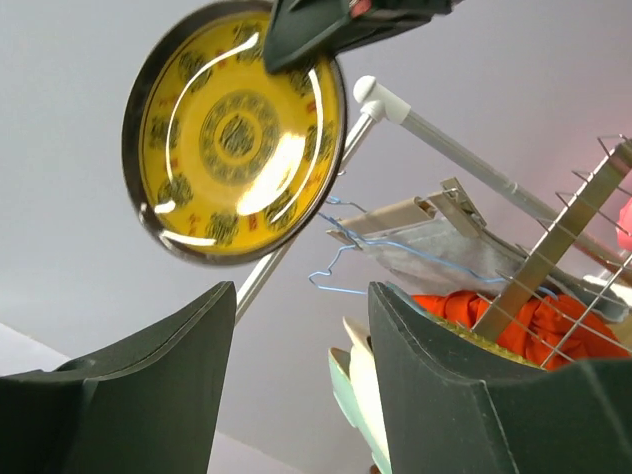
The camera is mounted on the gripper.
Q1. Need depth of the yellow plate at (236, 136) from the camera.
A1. 23.2 centimeters.

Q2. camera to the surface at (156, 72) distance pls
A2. 24.3 centimeters.

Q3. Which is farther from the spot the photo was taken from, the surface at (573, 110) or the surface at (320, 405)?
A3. The surface at (320, 405).

